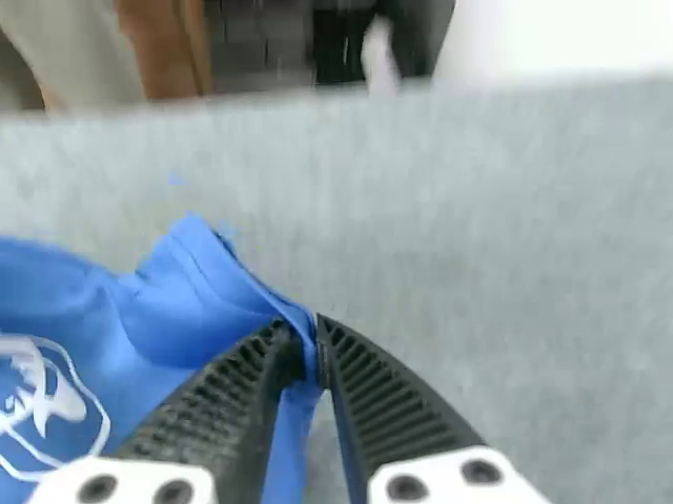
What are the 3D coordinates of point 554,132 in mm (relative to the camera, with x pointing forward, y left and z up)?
(443, -207, 104)

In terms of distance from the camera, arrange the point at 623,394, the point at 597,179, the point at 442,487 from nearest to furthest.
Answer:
1. the point at 442,487
2. the point at 623,394
3. the point at 597,179

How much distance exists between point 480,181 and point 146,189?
0.971 feet

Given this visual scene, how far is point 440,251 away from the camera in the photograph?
0.395 metres

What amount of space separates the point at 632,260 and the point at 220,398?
40.3 centimetres

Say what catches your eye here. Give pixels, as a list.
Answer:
- blue shirt (178, 306)

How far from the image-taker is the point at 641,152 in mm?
437

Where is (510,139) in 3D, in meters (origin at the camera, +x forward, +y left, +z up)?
(0.440, -0.165, 0.098)

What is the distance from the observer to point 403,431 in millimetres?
89

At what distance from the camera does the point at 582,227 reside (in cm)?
40.5

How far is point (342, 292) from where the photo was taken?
15.04 inches

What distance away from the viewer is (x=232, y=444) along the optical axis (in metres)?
0.084

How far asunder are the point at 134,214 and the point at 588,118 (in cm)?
42.5

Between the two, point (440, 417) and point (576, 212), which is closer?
point (440, 417)

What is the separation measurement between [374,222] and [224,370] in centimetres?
31.2

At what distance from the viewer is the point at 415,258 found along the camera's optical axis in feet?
1.289

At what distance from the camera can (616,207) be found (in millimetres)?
414

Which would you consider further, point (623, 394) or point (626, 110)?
point (626, 110)
